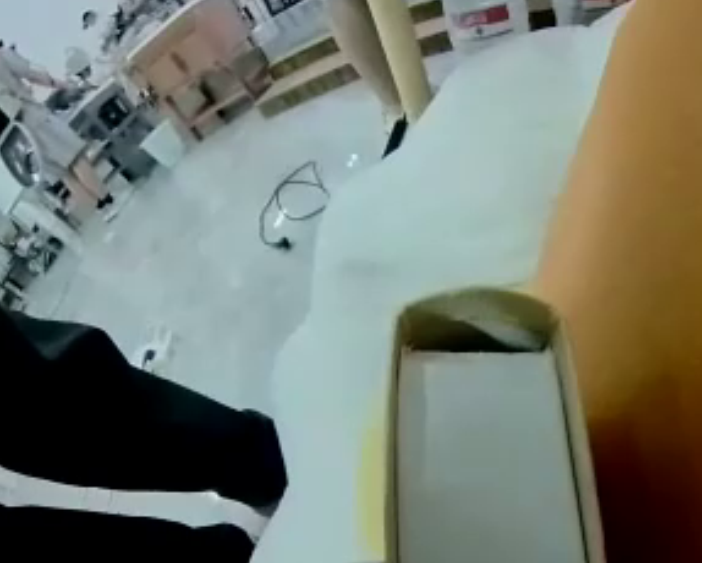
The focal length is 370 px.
depth reading for the surface at 221,231 (metres) ... 1.393
distance camera to the surface at 324,145 (metres) ... 1.409
range the surface at 223,157 to the surface at 302,542 (metres) ... 1.866
which nearer the surface at 302,542 or the surface at 223,157 ... surface at 302,542
depth order the surface at 534,170 vs the surface at 338,201 - farther ... surface at 338,201
